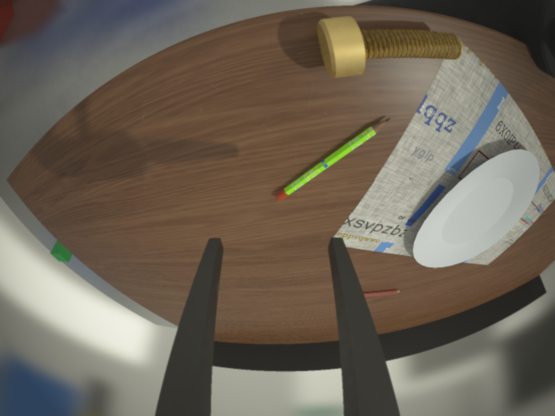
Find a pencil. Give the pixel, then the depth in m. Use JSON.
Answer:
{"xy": [331, 159], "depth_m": 0.176}

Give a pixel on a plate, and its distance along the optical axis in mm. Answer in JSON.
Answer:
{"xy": [478, 210], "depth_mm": 216}

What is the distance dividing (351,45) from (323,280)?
1.101 feet

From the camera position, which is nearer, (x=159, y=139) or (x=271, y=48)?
(x=271, y=48)

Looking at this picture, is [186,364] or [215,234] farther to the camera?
[215,234]

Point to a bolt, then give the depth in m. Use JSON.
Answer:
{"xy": [378, 45], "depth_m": 0.093}

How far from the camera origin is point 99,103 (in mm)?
138

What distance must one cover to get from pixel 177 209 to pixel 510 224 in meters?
0.510

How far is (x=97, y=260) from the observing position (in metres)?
0.358

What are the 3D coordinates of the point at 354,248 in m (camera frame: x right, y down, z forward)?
(0.103, 0.054, 0.280)

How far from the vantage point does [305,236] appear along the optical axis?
0.863 ft

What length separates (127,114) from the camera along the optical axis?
0.150 m

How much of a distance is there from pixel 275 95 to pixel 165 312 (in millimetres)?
685

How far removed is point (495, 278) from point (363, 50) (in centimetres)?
80.1

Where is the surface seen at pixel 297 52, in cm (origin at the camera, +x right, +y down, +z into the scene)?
(1.3, -10.4, 12.2)

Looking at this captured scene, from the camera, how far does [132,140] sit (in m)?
0.169

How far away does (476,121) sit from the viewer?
13.7cm

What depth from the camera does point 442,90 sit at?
0.126 meters

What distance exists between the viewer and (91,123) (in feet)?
0.494

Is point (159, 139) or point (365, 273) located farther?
point (365, 273)
